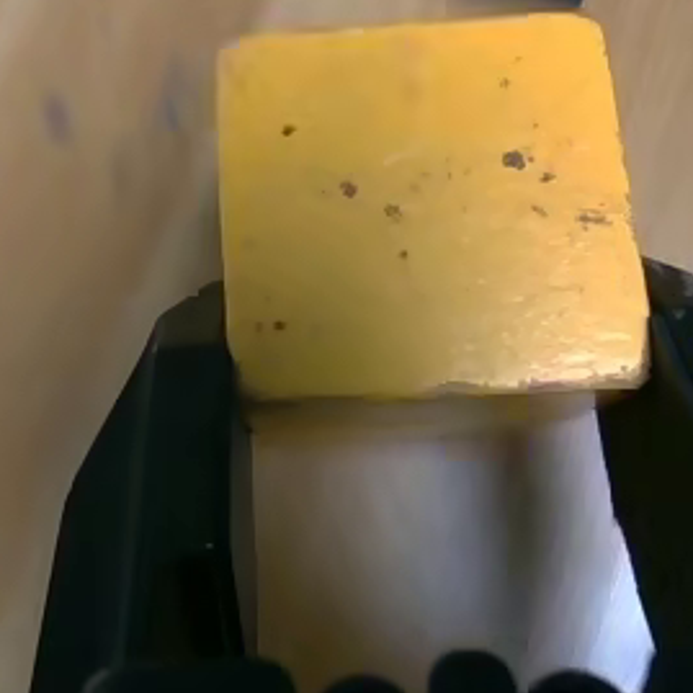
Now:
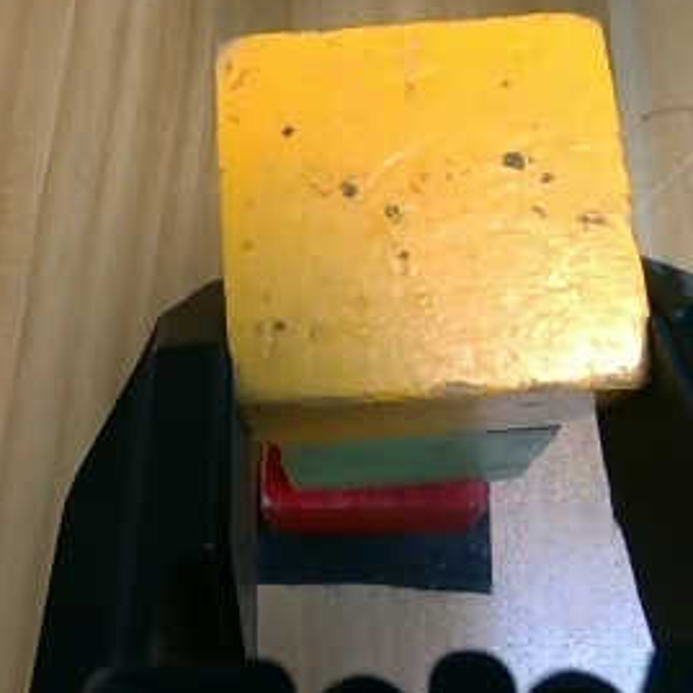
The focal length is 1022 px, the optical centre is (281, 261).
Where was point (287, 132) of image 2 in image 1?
moved
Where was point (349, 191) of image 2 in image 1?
moved
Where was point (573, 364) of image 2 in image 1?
moved
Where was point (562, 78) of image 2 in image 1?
moved
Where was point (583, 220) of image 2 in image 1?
moved
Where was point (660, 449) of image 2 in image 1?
on the gripper
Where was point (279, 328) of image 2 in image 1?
moved
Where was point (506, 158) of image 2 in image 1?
moved
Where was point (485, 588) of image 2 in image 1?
hidden
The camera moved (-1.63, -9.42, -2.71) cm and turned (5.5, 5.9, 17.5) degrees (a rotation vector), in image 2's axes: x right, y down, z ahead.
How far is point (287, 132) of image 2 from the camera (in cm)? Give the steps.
In image 1: it moved, so can't triangulate
Estimated depth: about 11.3 cm
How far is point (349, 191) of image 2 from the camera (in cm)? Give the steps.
In image 1: it moved, so can't triangulate
Estimated depth: about 11.1 cm
